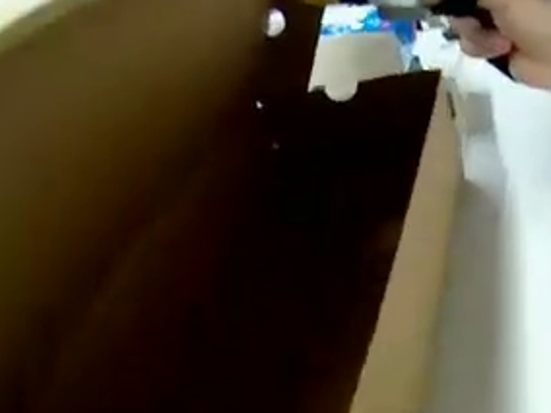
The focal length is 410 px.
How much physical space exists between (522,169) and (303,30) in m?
0.201

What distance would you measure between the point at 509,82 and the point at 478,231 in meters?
0.280

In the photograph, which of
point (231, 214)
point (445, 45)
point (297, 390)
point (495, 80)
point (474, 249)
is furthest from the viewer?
point (445, 45)

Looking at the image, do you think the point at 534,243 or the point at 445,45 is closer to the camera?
the point at 534,243

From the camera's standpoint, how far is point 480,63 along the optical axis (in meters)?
0.496

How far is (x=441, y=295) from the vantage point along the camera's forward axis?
0.215 metres

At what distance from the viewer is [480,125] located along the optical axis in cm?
35.9

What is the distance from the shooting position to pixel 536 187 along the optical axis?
26.1 centimetres

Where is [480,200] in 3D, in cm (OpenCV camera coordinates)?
(14.8, -0.8, 27.3)

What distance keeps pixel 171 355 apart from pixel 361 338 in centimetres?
11.1

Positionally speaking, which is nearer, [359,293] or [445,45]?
[359,293]

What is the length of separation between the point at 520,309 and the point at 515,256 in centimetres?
4.2

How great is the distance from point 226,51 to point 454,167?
17.2 cm

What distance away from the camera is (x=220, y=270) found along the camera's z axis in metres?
0.274

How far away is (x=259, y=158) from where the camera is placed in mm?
316

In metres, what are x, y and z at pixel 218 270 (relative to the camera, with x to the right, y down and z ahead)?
(-0.039, 0.042, 0.271)

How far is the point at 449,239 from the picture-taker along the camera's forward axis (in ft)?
0.811

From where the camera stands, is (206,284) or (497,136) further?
(497,136)

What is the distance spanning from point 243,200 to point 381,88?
12.8 cm

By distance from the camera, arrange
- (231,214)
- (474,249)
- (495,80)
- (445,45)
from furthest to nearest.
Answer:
1. (445,45)
2. (495,80)
3. (231,214)
4. (474,249)

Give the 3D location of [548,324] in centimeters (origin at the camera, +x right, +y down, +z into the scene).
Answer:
(14.2, 5.9, 17.3)

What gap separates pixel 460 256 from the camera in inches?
9.41

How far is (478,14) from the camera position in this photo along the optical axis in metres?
0.221
